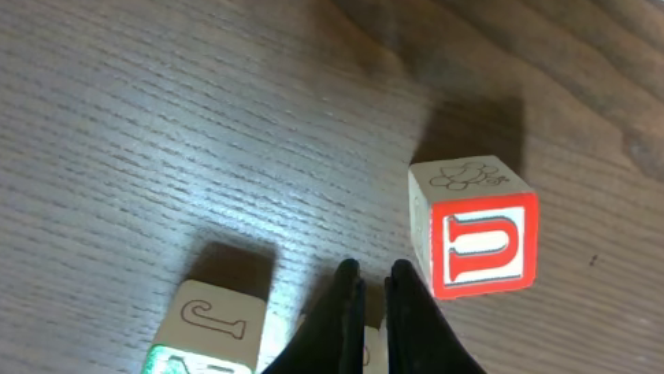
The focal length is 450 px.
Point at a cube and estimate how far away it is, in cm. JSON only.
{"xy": [473, 200], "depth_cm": 11.8}
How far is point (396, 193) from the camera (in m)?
0.147
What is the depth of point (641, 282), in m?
0.168
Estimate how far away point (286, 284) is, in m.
0.152
